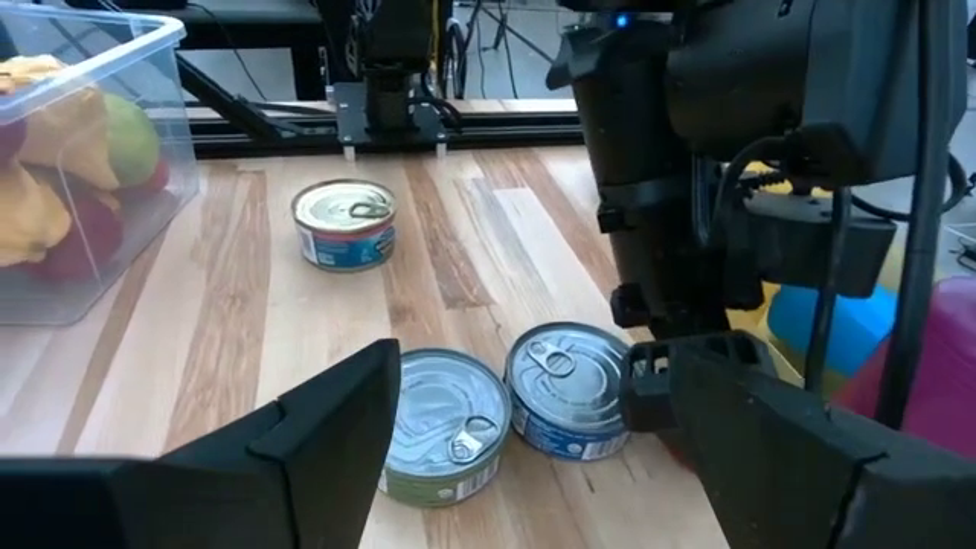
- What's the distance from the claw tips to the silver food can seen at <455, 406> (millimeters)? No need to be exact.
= 180
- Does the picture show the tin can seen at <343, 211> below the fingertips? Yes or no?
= No
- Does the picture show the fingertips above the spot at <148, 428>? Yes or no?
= Yes
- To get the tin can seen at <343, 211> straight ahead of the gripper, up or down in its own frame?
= down
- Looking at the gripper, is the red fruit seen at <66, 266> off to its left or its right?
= left
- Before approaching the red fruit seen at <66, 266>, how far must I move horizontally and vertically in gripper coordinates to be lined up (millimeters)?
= left by 292, down by 52
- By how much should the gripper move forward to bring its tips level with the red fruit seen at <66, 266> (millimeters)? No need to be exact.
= 211
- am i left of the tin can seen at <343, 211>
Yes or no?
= No
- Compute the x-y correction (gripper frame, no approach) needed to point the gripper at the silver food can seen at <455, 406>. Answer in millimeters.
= left by 30, down by 110
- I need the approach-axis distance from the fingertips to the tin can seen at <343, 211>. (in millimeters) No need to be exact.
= 306
